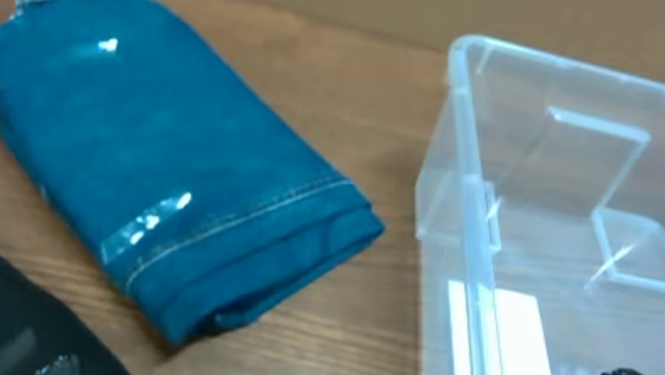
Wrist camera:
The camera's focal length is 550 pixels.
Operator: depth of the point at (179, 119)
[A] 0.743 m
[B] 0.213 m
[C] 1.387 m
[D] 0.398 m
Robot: [D] 0.398 m
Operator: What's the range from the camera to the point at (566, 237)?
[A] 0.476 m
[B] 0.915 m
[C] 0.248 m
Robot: [A] 0.476 m
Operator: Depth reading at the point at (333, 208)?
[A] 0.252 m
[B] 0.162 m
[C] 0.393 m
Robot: [C] 0.393 m
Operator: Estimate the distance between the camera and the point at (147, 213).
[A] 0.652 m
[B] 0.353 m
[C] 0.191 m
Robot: [B] 0.353 m
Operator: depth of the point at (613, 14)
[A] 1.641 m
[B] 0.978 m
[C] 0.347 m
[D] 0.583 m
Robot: [D] 0.583 m
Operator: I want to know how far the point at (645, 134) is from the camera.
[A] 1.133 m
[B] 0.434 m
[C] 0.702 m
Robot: [B] 0.434 m
